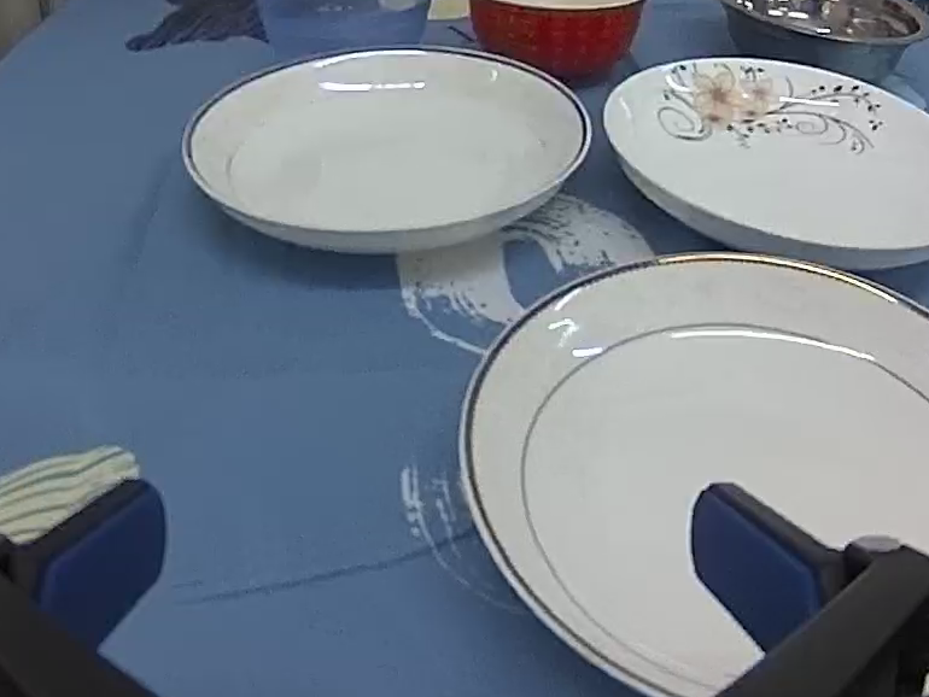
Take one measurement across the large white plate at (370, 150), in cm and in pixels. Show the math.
Physical size ≈ 17.5 cm
Edges: (186, 165), (588, 136)
Apparent size = sqrt((588 - 186)^2 + (165 - 136)^2) = 403 px
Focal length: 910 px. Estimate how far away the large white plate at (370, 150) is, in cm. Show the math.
Depth = focal length * physical size / apparent size = 910 * 17.5 / 403 = 39.5 cm
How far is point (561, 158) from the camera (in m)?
0.386
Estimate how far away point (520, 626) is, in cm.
22.4
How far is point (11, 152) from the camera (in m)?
0.448
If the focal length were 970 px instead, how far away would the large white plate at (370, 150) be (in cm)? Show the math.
Depth = focal length * physical size / apparent size = 970 * 17.5 / 403 = 42.1 cm
